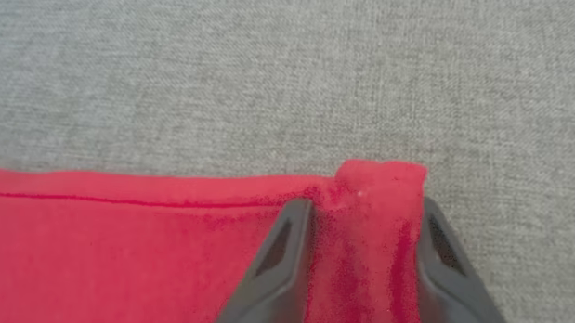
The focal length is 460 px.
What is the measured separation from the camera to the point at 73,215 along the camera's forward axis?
123 millimetres

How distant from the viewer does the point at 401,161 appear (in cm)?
11.2

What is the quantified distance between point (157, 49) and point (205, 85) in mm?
22

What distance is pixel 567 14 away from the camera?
12.7 centimetres

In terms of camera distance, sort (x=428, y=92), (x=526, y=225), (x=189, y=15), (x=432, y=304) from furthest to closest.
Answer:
(x=189, y=15)
(x=428, y=92)
(x=526, y=225)
(x=432, y=304)

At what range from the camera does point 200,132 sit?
0.127m

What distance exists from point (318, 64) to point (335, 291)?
6.5cm

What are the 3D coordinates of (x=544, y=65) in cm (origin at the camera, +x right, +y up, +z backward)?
(7.1, 2.8, -11.9)

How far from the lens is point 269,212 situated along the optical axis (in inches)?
4.49

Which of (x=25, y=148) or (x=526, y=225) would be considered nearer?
(x=526, y=225)

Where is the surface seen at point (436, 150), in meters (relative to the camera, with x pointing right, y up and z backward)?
(0.038, 0.003, -0.112)

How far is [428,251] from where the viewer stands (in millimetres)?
85

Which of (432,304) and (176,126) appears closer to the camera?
(432,304)

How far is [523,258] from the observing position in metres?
0.095

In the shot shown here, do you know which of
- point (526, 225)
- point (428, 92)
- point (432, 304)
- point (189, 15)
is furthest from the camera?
point (189, 15)

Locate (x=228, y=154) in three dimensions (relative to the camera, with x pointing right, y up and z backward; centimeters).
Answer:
(-1.4, 0.2, -12.3)

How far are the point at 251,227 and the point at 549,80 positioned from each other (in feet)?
0.291

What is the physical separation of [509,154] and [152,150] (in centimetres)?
9.2

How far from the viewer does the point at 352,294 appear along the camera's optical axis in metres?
0.099

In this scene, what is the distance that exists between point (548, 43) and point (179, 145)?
0.106m

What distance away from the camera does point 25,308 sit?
0.113 meters

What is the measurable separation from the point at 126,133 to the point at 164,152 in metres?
0.013

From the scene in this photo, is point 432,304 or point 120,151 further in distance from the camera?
point 120,151
